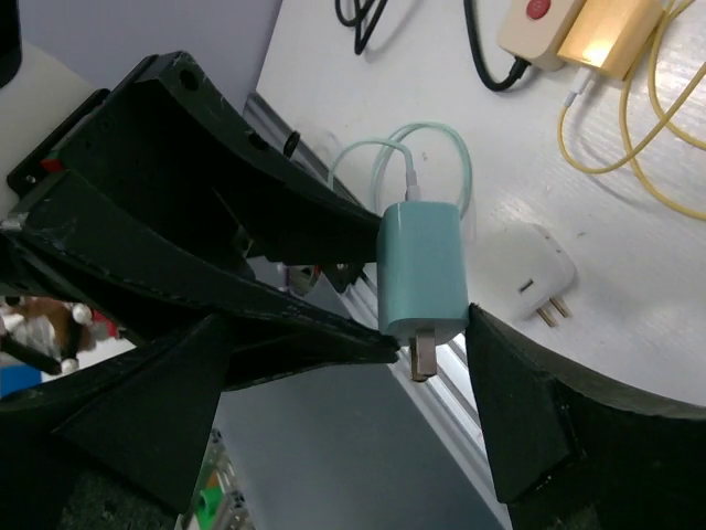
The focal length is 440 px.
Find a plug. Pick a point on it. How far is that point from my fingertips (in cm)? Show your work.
Where the fingertips would meet: pixel (346, 317), depth ≈ 14.9 cm
Plug: pixel (423, 293), depth ≈ 13.9 cm
Ahead = object depth - fingertip depth = 13.9 - 14.9 = -1.0 cm
Right of the fingertips ≈ 2.5 cm
Down from the fingertips ≈ -0.9 cm
Distance = √(ahead² + right² + down²) = √((-1.0)² + 2.5² + (-0.9)²) = 2.8 cm
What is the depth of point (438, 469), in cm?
38.4
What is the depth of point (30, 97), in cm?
13.5
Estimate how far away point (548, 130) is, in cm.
31.4
